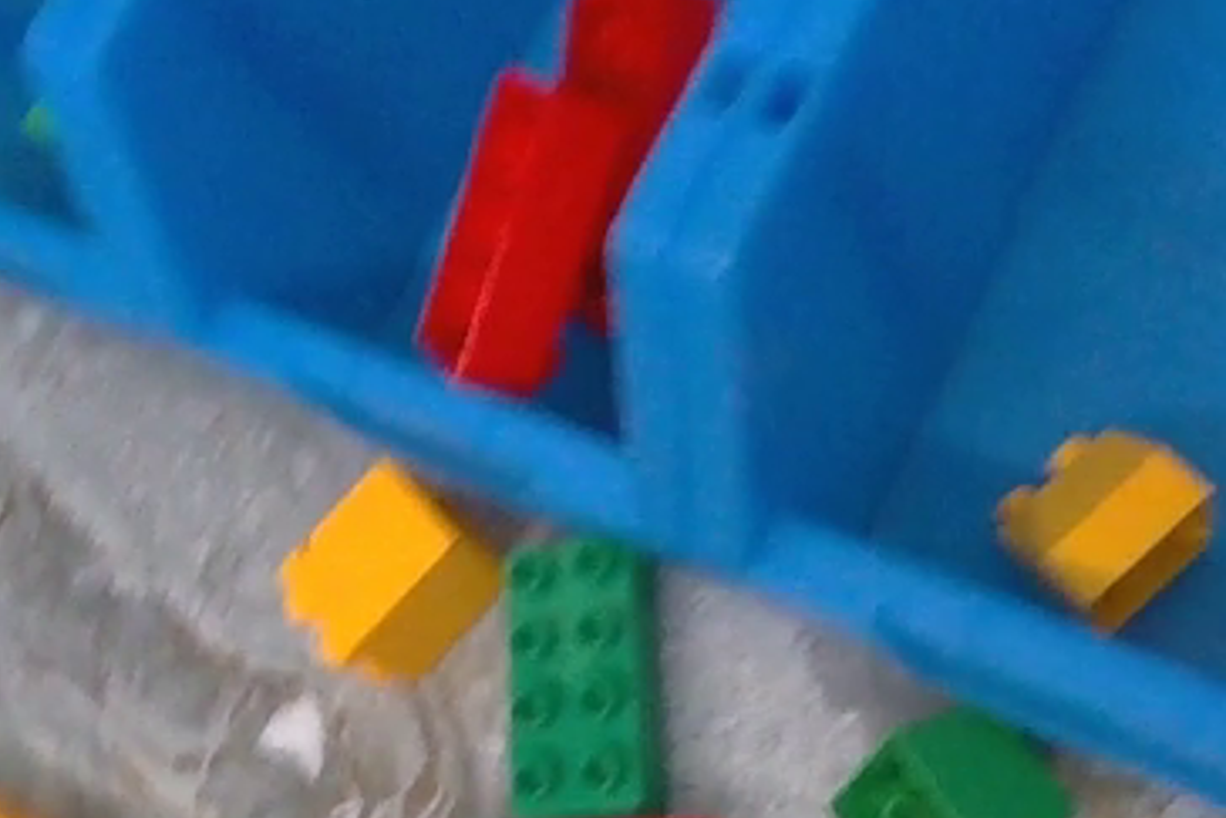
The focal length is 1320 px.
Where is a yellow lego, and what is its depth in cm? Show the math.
Position in the image: (389, 577)
Endpoints: (320, 653), (450, 517)
Size in the image = sqrt((450 - 320)**2 + (653 - 517)**2) = 188 px
Physical size ~ 4.5 cm
Depth = focal length * physical size / size in the image = 1320 * 4.5 / 188 = 31.6 cm
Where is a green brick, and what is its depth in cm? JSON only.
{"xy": [958, 792], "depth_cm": 25.4}
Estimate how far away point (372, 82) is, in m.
0.326
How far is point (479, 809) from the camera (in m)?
0.316
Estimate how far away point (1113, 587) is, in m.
0.258
